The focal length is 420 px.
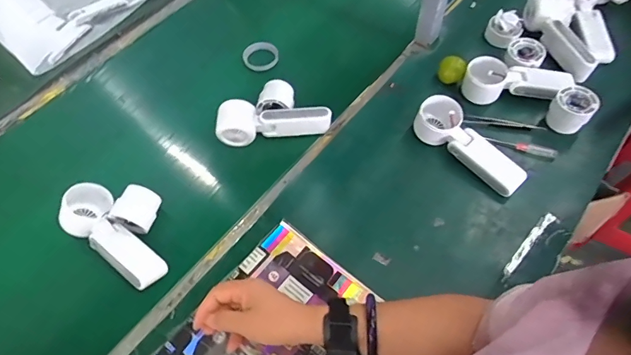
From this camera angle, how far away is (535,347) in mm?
299

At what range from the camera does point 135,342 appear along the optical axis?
1.619 ft

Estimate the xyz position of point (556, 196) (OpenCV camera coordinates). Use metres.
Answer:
(0.312, 0.025, 0.550)

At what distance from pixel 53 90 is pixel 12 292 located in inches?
19.82

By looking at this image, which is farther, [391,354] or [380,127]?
[380,127]

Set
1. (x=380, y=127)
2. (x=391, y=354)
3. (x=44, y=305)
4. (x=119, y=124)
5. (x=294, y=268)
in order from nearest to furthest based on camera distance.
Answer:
(x=391, y=354)
(x=294, y=268)
(x=380, y=127)
(x=44, y=305)
(x=119, y=124)

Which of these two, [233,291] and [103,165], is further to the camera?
[103,165]

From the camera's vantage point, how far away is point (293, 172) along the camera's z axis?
2.012 feet

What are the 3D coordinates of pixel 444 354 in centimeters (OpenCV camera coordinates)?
(13.2, 18.0, 43.3)

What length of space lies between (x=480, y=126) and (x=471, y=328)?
1.032 ft

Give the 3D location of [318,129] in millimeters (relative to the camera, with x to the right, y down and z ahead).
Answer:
(4, -72, 639)

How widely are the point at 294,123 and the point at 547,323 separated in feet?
1.376

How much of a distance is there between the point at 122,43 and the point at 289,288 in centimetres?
55.8

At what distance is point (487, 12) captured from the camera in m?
0.765

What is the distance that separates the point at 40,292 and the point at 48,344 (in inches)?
4.61

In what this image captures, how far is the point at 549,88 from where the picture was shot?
2.036 feet

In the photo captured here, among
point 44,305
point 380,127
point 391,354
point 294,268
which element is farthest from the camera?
point 44,305

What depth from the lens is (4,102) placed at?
700 millimetres

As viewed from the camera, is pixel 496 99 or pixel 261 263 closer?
pixel 261 263

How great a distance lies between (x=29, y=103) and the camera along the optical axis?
69.1 cm

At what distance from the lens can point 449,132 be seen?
1.922ft

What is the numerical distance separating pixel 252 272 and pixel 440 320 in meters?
0.232

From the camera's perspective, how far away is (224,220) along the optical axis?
1206mm
